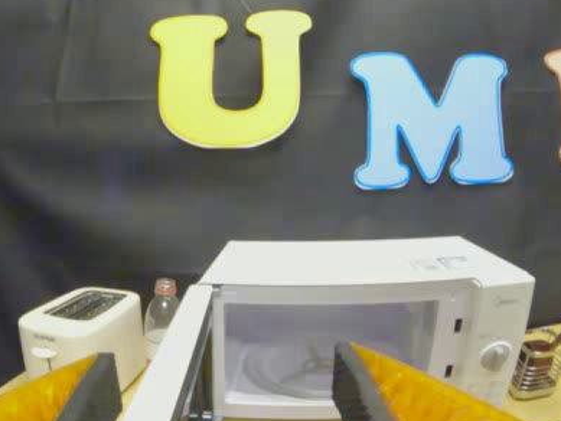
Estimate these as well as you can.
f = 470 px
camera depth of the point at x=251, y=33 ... 93.3 cm.
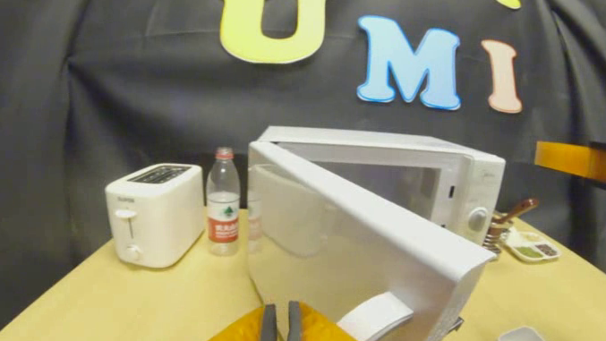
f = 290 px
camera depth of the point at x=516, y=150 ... 88.0 cm.
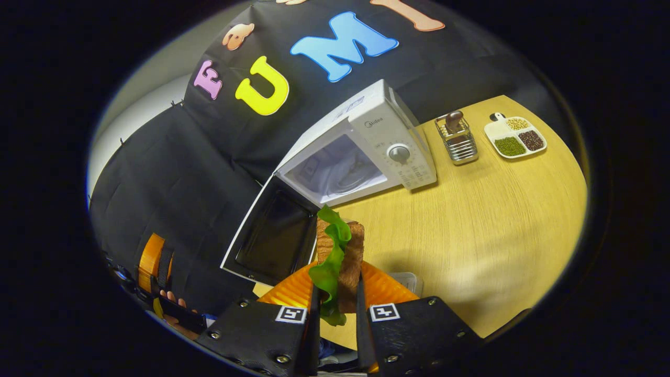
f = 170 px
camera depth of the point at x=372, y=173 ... 44.8 cm.
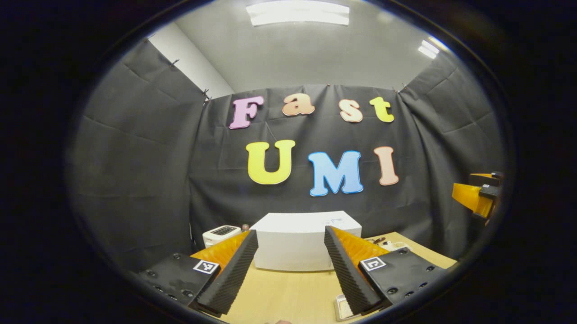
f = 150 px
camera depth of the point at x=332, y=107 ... 104.8 cm.
